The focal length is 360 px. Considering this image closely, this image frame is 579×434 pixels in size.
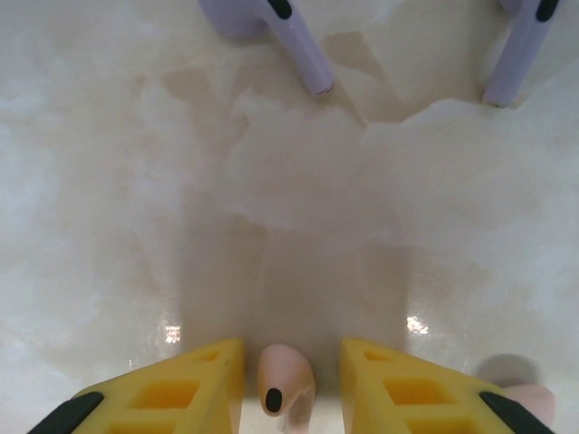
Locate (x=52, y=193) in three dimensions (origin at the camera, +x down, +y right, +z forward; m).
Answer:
(-0.007, -0.058, 0.085)

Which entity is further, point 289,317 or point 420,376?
point 289,317

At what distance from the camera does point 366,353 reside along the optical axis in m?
0.081

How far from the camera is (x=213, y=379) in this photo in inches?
2.72

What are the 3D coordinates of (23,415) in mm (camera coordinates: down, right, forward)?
(54, -74, 99)

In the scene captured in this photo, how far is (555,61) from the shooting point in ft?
0.255

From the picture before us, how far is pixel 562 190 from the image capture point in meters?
0.083

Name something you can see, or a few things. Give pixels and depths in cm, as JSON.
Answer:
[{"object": "pale pink earbud", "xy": [285, 391], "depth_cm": 8.1}, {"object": "table", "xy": [289, 226], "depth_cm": 8.6}]

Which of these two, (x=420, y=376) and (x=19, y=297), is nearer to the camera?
(x=420, y=376)

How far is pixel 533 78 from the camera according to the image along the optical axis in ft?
0.257

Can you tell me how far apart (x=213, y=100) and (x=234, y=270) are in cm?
4.1

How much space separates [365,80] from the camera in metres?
0.079

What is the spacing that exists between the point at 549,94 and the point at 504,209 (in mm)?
27

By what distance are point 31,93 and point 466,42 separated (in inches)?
3.88

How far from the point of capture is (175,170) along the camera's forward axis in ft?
0.275

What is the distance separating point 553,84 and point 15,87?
0.121 m

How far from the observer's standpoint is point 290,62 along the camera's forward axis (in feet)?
0.258
